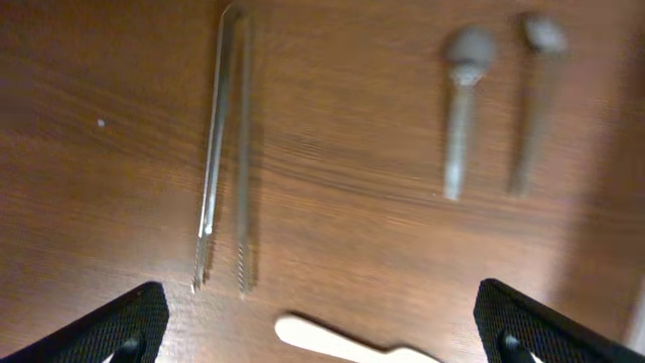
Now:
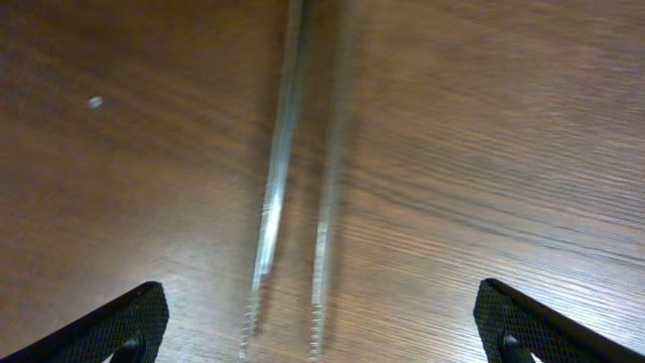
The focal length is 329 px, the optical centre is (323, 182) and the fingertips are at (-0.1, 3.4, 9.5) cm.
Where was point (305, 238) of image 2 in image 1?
[234, 205]
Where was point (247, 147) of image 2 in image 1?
[195, 147]
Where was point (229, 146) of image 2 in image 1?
[184, 147]
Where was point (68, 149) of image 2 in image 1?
[80, 155]
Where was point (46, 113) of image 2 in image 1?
[67, 132]
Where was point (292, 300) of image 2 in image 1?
[228, 251]
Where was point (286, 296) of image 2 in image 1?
[224, 248]
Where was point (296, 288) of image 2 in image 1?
[230, 242]
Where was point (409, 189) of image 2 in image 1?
[295, 167]
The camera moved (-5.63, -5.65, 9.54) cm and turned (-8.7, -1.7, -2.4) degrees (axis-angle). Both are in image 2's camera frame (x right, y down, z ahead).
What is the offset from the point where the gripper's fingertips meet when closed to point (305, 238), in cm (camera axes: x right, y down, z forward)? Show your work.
In image 1: (234, 205)
Lens distortion: small
Corrected for the turn = (234, 205) rotated by (8.7, 1.7, 2.4) degrees = (244, 151)
Disparity in y = 151 - 238 = -87 px
Pixels from centre = 151 - 182 = -31 px
Depth = (focal length * move down - pixels from centre * move ahead) / disparity = (329 * (-5.65) - (-31) * 9.54) / (-87) = (-1858.85 - (-295.74)) / (-87) = -1563.11 / (-87) = 18.0 cm
Right of the camera = (x - centre x) * depth / focal length = (305 - 323) * 18.0 / 329 = -1.0 cm
Down from the camera = (y - centre y) * depth / focal length = (238 - 182) * 18.0 / 329 = 3.1 cm
Offset = (right, down, depth) - fingertips = (-1.0, 3.1, 18.0) - (-0.1, 3.4, 9.5) = (-0.9, -0.3, 8.5) cm
Would closing now pinch that exact spot? no
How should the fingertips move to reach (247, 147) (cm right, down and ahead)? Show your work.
In image 1: (195, 147)
Lens distortion: small
Corrected for the turn = (195, 147) rotated by (8.7, 1.7, 2.4) degrees = (205, 91)
Disparity in y = 91 - 147 = -56 px
Pixels from centre = 91 - 182 = -91 px
Depth = (focal length * move down - pixels from centre * move ahead) / disparity = (329 * (-5.65) - (-91) * 9.54) / (-56) = (-1858.85 - (-868.14)) / (-56) = -990.71 / (-56) = 17.7 cm
Right of the camera = (x - centre x) * depth / focal length = (247 - 323) * 17.7 / 329 = -4.1 cm
Down from the camera = (y - centre y) * depth / focal length = (147 - 182) * 17.7 / 329 = -1.9 cm
Offset = (right, down, depth) - fingertips = (-4.1, -1.9, 17.7) - (-0.1, 3.4, 9.5) = (-4.0, -5.3, 8.2) cm
Would closing now pinch that exact spot? no
